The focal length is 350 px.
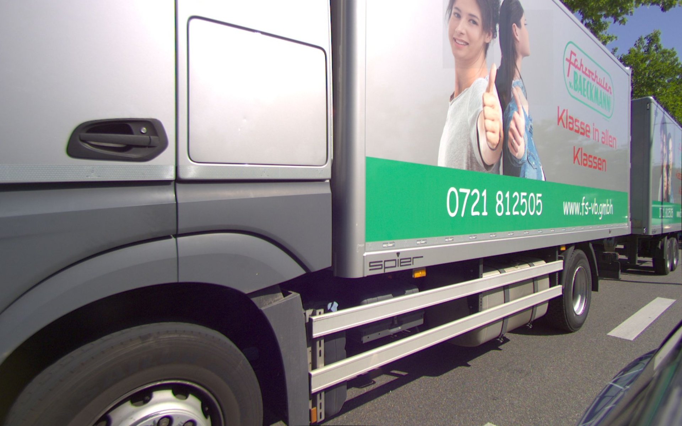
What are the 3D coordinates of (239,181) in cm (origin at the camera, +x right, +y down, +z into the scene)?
(-46, -13, 169)

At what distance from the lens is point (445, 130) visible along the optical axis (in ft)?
8.19

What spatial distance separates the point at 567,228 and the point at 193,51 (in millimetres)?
4269

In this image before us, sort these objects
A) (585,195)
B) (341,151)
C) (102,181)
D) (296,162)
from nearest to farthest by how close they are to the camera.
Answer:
(102,181) → (296,162) → (341,151) → (585,195)

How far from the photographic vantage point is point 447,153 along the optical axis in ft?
8.39

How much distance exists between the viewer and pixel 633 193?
5820 mm

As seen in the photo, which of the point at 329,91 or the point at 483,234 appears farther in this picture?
the point at 483,234

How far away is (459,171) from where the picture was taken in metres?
2.63

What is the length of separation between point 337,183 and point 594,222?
396 cm

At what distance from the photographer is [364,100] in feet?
6.42

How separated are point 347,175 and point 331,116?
0.44m

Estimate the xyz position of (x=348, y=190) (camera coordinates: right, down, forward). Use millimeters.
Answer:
(68, -101, 1995)

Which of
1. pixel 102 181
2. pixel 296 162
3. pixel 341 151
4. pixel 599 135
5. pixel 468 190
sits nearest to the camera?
pixel 102 181

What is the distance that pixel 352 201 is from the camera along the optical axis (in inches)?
73.0

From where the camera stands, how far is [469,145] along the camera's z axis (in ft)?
8.93

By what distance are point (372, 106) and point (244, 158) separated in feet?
2.66

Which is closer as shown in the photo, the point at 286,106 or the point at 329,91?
the point at 286,106

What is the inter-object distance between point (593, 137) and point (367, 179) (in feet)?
14.3

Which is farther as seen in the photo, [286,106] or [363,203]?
[363,203]

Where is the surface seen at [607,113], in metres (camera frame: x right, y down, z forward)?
(3.79, -1.29, 4.93)

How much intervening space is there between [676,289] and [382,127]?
318 inches

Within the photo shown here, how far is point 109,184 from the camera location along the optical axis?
1.32 meters

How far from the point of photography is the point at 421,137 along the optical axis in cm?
234
